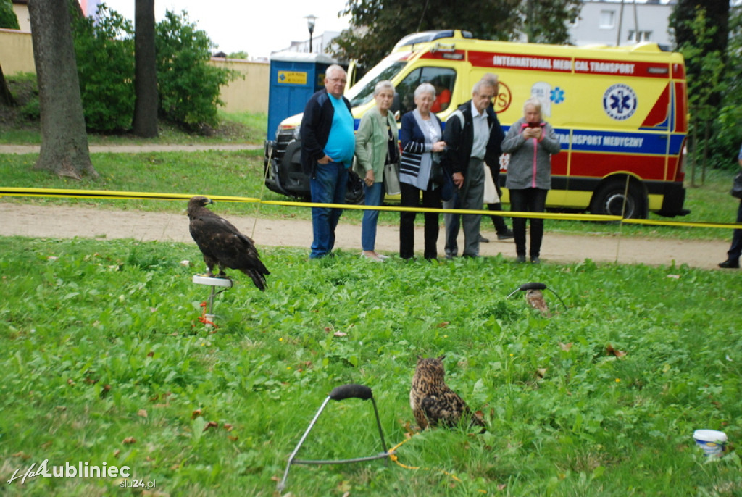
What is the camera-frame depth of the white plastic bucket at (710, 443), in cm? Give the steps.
Opposite edges: (692, 437), (727, 437)
Actual size across the line of sight ≈ 19.9 cm
Size in pixels = 727 − 692 = 35 px
Focal length ≈ 700 px
Depth = focal length × actual size / size in pixels = 700 × 19.9 / 35 = 398.0 cm
